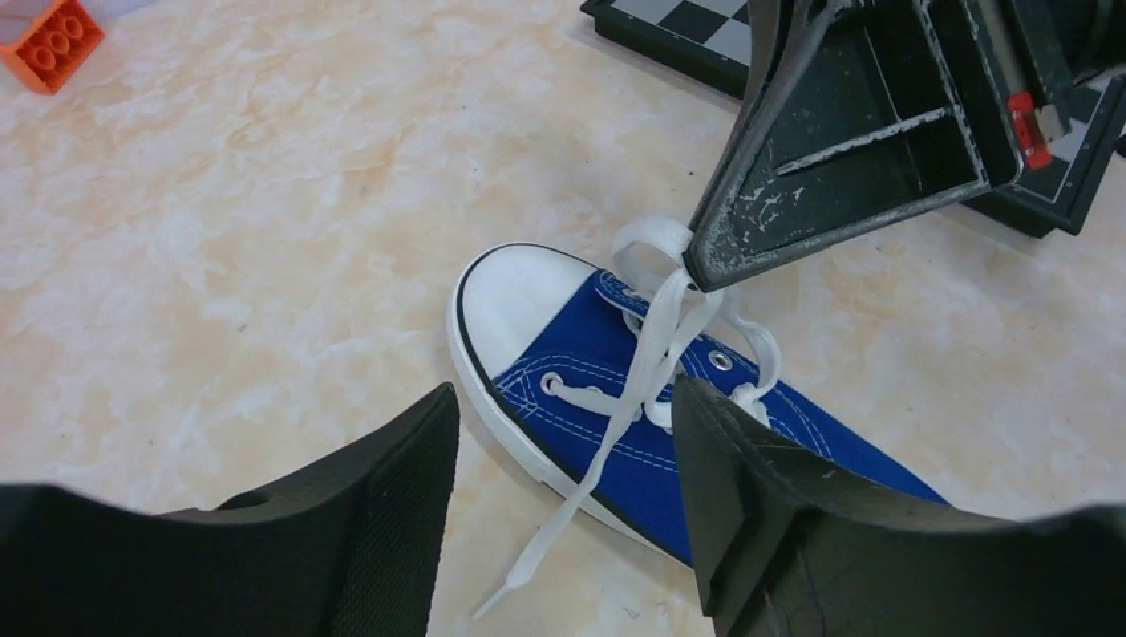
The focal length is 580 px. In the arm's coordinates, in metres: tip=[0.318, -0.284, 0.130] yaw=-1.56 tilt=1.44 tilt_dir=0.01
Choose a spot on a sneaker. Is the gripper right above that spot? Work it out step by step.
Sneaker: at (576, 339)
Where the gripper would land: (575, 489)
Gap right in the image ≈ 0.001 m
Gap up in the image ≈ 0.057 m
Image right, in the arm's axes = (cos(yaw), sin(yaw)) = (cos(-1.56), sin(-1.56)) = (0.011, -1.000)
Image up, in the arm's axes = (-sin(yaw), cos(yaw)) = (1.000, 0.011)
Move = gap right × image right + gap up × image up = 0.001 × (0.011, -1.000) + 0.057 × (1.000, 0.011) = (0.057, 0.000) m
New position = tip + move = (0.318, -0.284) + (0.057, 0.000) = (0.375, -0.284) m
Distance to move = √(0.057² + 0.000²) = 0.057 m
Lined up (within 0.02 m)? 0.057 ≥ 0.02, so no
